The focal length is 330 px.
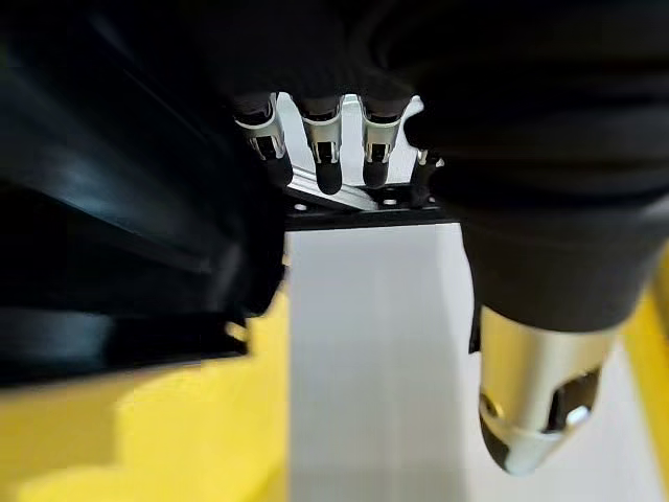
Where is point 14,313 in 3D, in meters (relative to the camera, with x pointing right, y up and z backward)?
(-0.068, -0.009, -0.067)

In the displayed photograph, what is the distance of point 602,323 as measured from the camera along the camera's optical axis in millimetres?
65

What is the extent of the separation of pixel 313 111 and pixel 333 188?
0.183 ft

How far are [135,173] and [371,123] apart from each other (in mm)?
93

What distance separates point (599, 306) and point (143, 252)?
0.355 feet

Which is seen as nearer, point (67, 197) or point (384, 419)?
point (67, 197)

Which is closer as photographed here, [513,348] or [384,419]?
[513,348]

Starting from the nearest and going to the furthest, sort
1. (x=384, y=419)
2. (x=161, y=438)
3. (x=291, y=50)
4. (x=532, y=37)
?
(x=532, y=37) < (x=291, y=50) < (x=161, y=438) < (x=384, y=419)

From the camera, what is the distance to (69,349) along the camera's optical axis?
75 mm

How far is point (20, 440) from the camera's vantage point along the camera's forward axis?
0.08 meters

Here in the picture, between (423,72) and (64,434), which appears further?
(64,434)

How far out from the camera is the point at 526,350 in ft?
0.23

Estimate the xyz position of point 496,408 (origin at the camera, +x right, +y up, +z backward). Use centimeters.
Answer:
(3.9, -3.5, -8.2)

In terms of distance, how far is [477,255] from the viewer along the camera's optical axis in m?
0.07

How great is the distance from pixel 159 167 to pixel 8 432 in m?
0.08

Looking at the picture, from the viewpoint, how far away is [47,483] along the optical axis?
8.7 centimetres

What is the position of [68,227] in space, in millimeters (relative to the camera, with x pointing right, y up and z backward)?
(-65, 10, -78)

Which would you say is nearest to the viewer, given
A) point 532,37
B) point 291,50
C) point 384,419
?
point 532,37

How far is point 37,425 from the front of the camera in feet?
0.28

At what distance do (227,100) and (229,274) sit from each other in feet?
0.19

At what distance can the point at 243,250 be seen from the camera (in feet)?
0.41

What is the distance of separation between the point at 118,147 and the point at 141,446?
0.10 meters

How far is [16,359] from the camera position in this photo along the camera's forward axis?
6.6 cm
